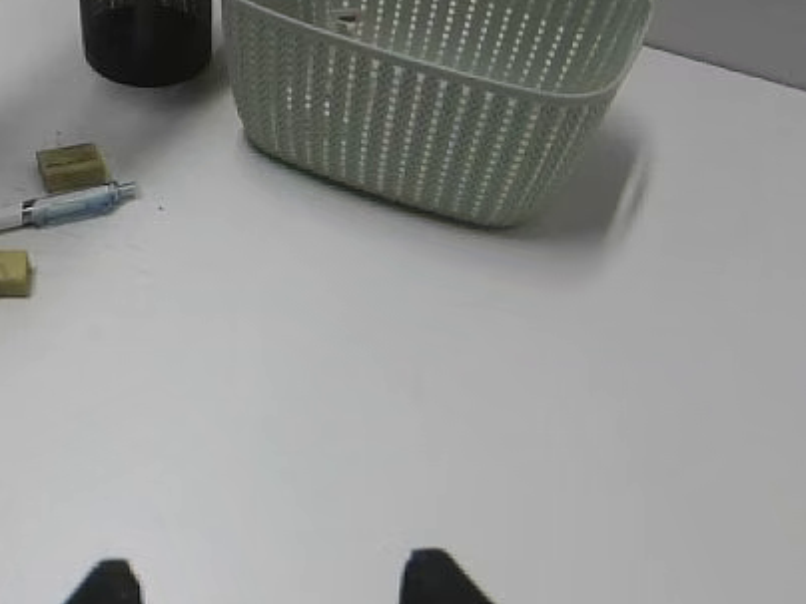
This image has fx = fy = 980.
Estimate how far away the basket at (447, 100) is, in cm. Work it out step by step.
True size ≈ 18.8 cm
Opposite edges: (238, 106), (607, 106)
Apparent size = 607 - 238 = 369 px
Distance from the camera = focal length · true size / apparent size = 980 · 18.8 / 369 = 49.9 cm
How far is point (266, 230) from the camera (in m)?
0.507
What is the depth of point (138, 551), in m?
0.386
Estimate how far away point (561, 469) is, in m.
0.424
